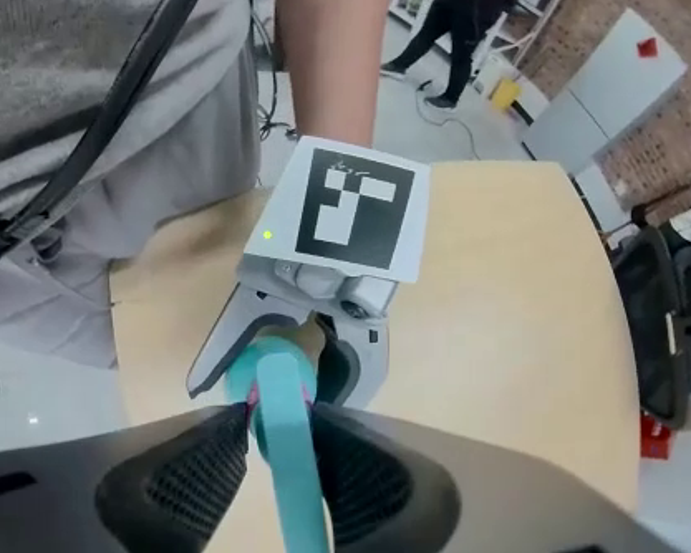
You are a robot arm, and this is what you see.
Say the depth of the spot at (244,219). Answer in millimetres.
298
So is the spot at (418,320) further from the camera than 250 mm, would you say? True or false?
true
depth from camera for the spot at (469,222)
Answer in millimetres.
407
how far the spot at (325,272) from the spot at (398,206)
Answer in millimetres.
53
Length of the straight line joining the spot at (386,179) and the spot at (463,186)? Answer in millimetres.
377
